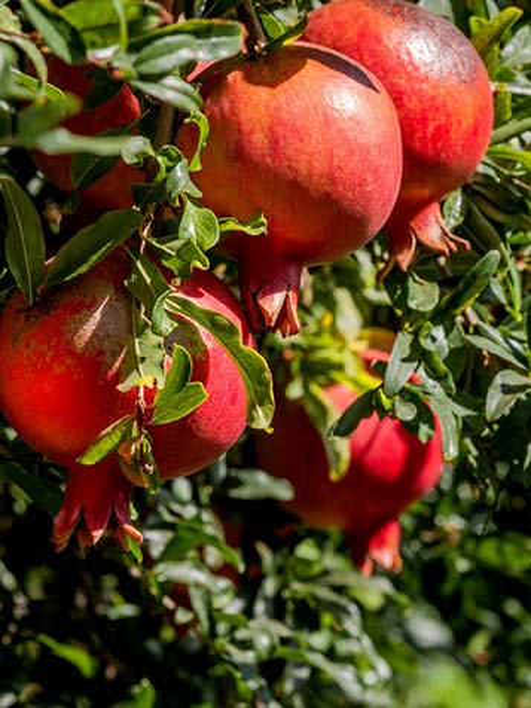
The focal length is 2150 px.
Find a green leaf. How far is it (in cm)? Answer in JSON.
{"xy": [238, 354], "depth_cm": 82.7}
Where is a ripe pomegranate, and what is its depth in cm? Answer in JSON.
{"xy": [296, 165], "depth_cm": 82.1}
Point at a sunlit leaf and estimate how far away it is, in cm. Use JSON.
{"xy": [92, 244], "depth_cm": 82.2}
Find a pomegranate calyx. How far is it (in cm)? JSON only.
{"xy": [94, 507], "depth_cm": 83.8}
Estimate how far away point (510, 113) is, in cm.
105.4
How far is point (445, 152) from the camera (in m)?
0.904
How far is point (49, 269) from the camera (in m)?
0.831
